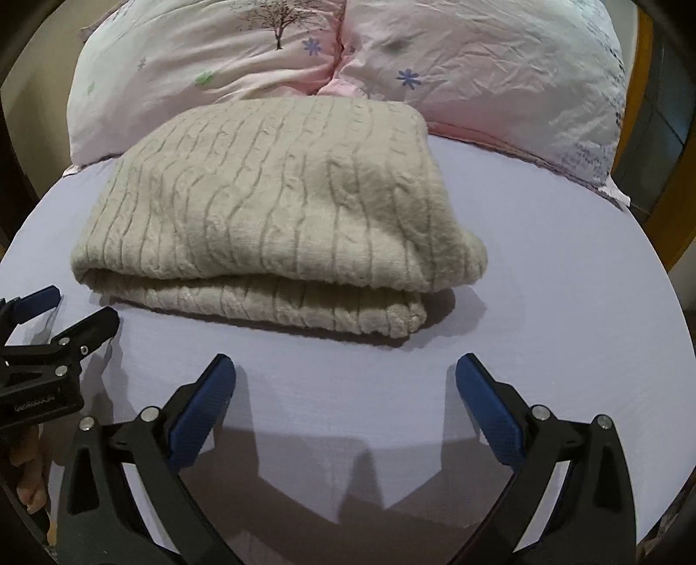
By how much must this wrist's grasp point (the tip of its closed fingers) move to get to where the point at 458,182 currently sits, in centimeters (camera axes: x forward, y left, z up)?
(10.0, -10.7, 13.5)

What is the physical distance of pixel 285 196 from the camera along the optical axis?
0.108 m

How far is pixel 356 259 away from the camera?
0.098 m

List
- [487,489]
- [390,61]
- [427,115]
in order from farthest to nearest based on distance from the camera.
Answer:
[427,115], [390,61], [487,489]

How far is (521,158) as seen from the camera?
0.982ft

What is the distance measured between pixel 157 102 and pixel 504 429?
48.7cm

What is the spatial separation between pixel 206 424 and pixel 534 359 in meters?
0.168

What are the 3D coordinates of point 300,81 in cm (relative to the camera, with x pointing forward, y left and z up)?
(28.1, 6.2, 27.4)

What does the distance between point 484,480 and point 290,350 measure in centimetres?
11.4

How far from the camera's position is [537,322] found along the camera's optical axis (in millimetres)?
140

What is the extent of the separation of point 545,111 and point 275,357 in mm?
413

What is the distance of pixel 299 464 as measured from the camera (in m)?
0.092

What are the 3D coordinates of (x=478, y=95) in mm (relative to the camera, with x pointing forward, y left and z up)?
(240, -163, 235)

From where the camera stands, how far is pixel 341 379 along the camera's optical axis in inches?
4.57

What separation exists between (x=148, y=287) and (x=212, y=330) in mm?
48

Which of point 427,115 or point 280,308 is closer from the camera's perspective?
point 280,308

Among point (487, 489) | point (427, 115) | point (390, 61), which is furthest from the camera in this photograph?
point (427, 115)

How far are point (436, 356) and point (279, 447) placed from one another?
85mm

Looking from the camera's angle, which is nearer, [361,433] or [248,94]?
[361,433]

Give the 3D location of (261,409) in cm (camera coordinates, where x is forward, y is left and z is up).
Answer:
(10.6, 3.8, -5.5)

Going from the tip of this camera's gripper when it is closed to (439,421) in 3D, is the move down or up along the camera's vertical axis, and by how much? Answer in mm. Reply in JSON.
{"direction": "down", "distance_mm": 26}

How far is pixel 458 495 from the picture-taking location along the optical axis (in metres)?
0.083

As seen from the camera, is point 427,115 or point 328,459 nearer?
point 328,459

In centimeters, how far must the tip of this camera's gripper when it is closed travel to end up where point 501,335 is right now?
8.8

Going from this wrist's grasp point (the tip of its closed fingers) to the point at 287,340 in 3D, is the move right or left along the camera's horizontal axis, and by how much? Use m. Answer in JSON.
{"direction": "left", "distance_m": 0.030}

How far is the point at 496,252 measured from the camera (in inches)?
6.87

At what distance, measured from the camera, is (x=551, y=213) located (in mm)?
219
